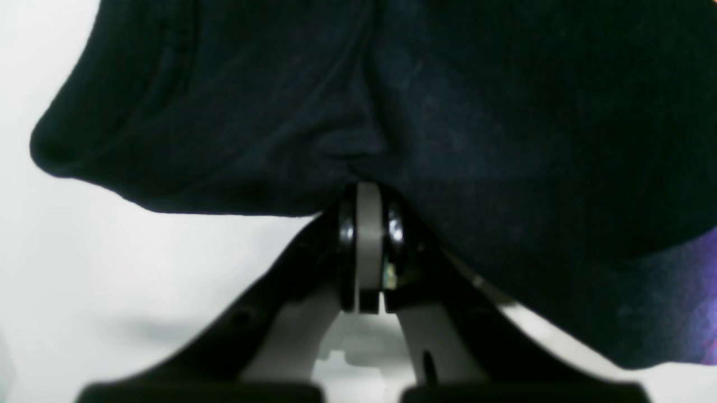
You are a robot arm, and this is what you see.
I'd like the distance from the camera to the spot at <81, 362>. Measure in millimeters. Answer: Roughly 201 mm.
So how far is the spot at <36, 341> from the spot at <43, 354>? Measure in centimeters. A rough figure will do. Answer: Just about 1 cm.
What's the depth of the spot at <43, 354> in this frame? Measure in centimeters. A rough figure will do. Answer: Looks like 21 cm.
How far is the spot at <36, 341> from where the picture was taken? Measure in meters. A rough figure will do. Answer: 0.20 m from the camera.
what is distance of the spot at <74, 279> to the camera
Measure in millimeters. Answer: Its depth is about 186 mm.
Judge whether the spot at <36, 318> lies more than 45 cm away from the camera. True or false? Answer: false
